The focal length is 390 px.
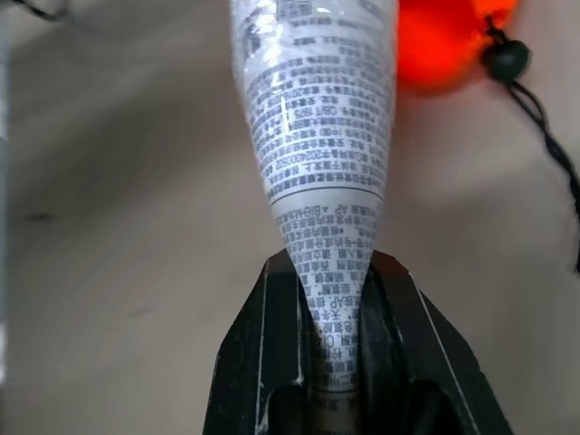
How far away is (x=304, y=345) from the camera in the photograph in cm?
5.8

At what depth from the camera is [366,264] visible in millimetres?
70

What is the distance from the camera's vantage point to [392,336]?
0.061 metres

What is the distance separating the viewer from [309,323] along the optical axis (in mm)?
64

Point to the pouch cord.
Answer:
(555, 151)

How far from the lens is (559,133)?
0.156m

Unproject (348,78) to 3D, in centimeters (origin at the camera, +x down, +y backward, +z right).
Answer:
(-2.7, -7.6, 1.1)

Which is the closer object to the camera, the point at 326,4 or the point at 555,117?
the point at 326,4

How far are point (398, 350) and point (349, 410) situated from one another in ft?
0.046

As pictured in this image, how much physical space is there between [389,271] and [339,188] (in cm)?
1.9

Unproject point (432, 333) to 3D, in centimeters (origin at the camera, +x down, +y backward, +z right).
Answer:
(1.8, -6.1, 2.3)

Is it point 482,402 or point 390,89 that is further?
point 390,89

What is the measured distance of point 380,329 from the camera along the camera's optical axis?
0.063m

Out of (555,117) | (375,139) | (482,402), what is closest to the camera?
(482,402)

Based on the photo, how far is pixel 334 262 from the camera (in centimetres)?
6.7

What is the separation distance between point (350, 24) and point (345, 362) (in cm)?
6.7

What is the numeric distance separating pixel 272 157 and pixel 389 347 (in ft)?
0.131

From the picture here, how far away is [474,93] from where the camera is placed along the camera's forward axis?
17.1 cm
